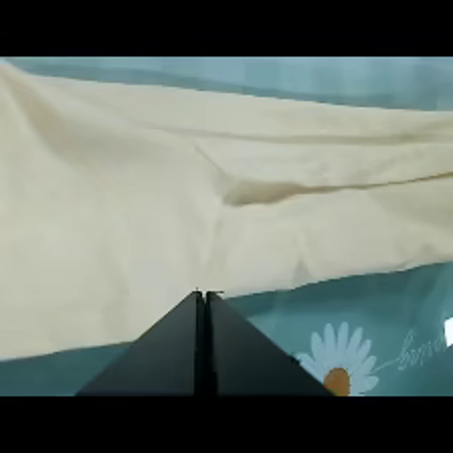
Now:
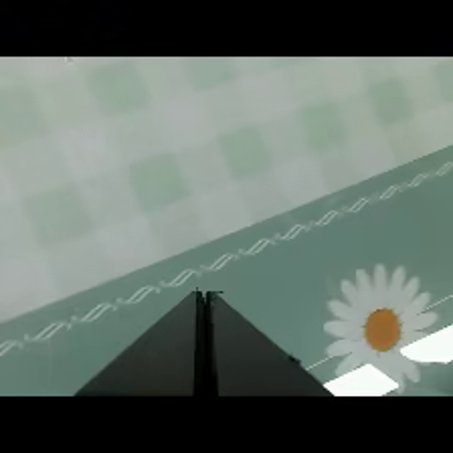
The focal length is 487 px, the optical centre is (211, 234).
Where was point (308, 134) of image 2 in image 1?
[304, 181]
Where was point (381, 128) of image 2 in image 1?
[358, 193]
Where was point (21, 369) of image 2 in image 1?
out of view
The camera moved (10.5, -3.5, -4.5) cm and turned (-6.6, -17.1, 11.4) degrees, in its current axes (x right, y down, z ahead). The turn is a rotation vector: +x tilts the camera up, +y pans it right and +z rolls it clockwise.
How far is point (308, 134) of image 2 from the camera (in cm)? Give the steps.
Match in image 1: (304, 181)
Lens distortion: small
Corrected for the turn = (304, 181) rotated by (6.6, 17.1, -11.4) degrees = (452, 79)
Shift in x = 452 - 308 = 144 px
Pixels from centre = 452 - 211 = 241 px
Depth = (focal length * move right - pixels from centre * move ahead) / shift = (487 * 10.5 - 241 * (-4.5)) / 144 = (5113.5 - (-1084.5)) / 144 = 6198 / 144 = 43.0 cm
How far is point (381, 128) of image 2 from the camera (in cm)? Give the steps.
Match in image 1: (358, 193)
Lens distortion: small
Corrected for the turn = (358, 193) rotated by (6.6, 17.1, -11.4) degrees = (523, 75)
Shift in x = 523 - 381 = 142 px
Pixels from centre = 523 - 211 = 312 px
Depth = (focal length * move right - pixels from centre * move ahead) / shift = (487 * 10.5 - 312 * (-4.5)) / 142 = (5113.5 - (-1404)) / 142 = 6517.5 / 142 = 45.9 cm
